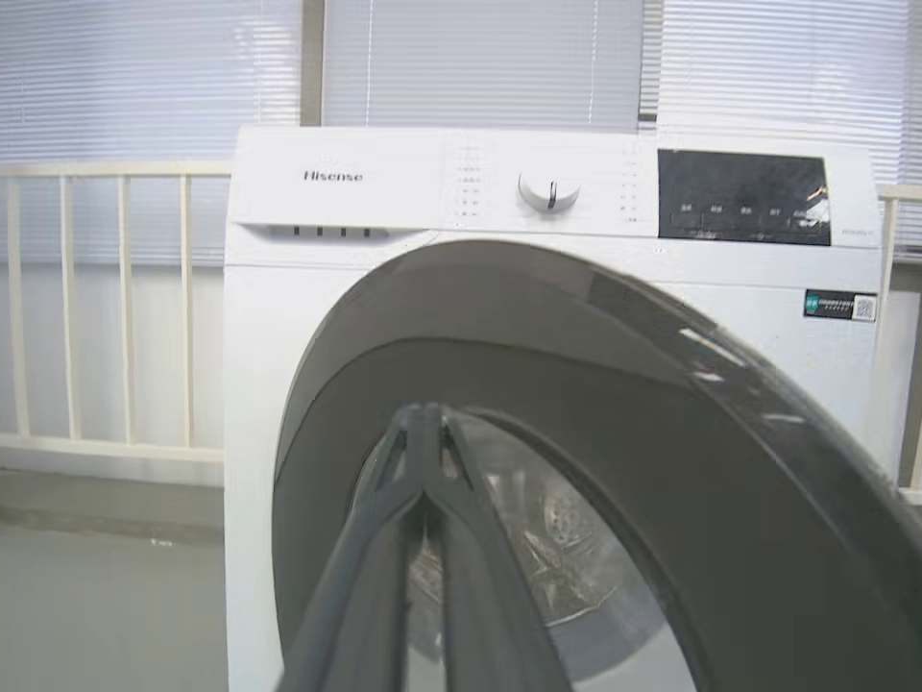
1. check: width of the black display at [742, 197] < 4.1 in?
Yes
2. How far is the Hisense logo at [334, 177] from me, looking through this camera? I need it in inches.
16 in
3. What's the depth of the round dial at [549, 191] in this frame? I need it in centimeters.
39 cm
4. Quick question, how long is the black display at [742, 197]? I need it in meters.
0.14 m
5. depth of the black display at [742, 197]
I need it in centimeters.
39 cm
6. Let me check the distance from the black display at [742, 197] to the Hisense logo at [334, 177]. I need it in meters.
0.34 m
